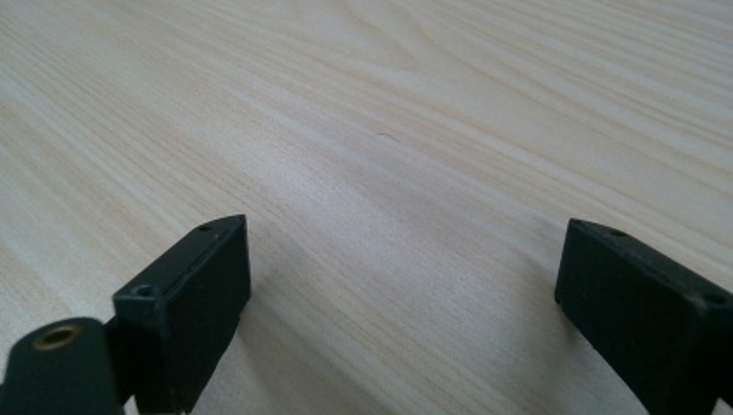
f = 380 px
Depth of the spot at pixel (555, 308) from the viewer?
1: 5 cm
2: 10 cm
3: 2 cm

2

Depth of the spot at pixel (498, 242) from the viewer?
1: 5 cm
2: 11 cm

2

Depth of the spot at pixel (37, 111) from the viewer?
1: 13 cm
2: 7 cm

1

Depth of the spot at pixel (42, 85) from the viewer?
1: 4 cm
2: 8 cm
3: 2 cm
4: 14 cm

4

Depth of the spot at pixel (360, 261) from the viewer?
1: 23 cm
2: 50 cm
3: 11 cm
4: 5 cm

3

Depth of the spot at pixel (474, 177) from the viewer?
1: 3 cm
2: 6 cm
3: 12 cm
4: 23 cm

3

what is distance of the spot at pixel (619, 369) to the camera
1: 3 cm
2: 15 cm
3: 32 cm
4: 7 cm

4

So how far is the spot at pixel (360, 261) from the spot at pixel (474, 177)? Answer in cm.

5 cm

